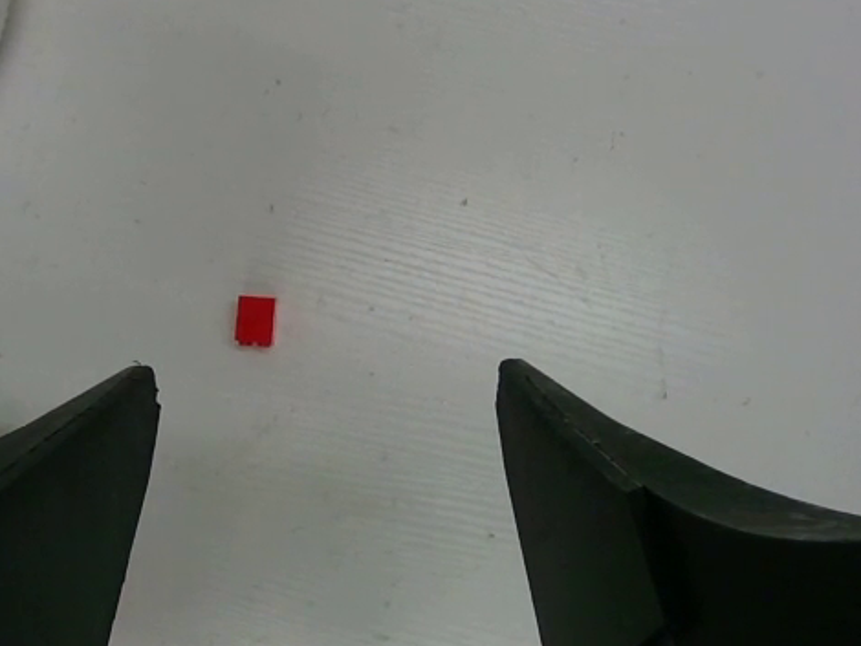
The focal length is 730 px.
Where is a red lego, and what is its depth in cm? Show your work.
Pixel: (257, 312)
Edges: (253, 344), (257, 297)
Apparent size = sqrt((257 - 253)^2 + (344 - 297)^2) = 47 px
Physical size ≈ 2.0 cm
Depth = focal length * physical size / apparent size = 730 * 2.0 / 47 = 31.1 cm
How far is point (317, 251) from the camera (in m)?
0.325
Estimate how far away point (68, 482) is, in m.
0.103
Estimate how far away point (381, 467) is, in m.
0.316
